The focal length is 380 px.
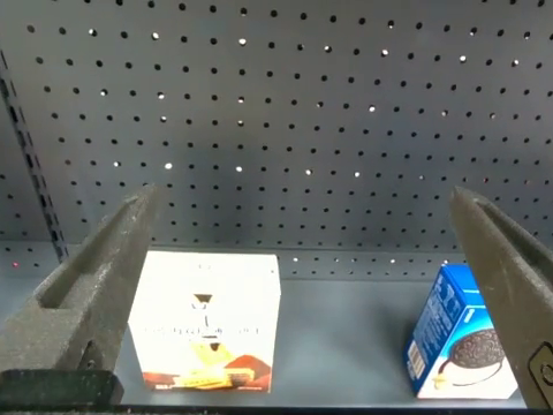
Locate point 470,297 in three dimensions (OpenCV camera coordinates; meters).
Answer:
(0.162, 0.076, 0.312)

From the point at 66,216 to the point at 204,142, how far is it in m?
0.18

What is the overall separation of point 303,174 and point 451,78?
0.555 ft

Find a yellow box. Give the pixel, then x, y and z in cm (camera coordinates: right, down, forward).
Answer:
[210,317], at (-5.2, 8.7, 29.9)

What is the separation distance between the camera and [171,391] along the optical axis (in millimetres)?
367

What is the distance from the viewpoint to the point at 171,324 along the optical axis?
0.996 feet

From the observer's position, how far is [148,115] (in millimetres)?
356

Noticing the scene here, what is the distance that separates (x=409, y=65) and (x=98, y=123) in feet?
0.97

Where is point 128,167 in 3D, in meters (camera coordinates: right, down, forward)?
(-0.152, -0.041, 0.387)

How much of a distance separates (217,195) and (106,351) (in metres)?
0.33

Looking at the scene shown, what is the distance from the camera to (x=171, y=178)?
1.302 feet

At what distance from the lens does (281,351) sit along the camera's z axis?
0.43 meters

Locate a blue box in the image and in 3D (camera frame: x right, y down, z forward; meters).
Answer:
(460, 329), at (0.160, 0.106, 0.325)

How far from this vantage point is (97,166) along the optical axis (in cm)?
38.5

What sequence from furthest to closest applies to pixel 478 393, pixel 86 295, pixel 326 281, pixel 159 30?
1. pixel 326 281
2. pixel 478 393
3. pixel 159 30
4. pixel 86 295

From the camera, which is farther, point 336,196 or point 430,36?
point 336,196

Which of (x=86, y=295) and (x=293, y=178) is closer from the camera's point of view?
(x=86, y=295)

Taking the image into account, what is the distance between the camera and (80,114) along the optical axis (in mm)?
352

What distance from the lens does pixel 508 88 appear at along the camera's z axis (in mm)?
360
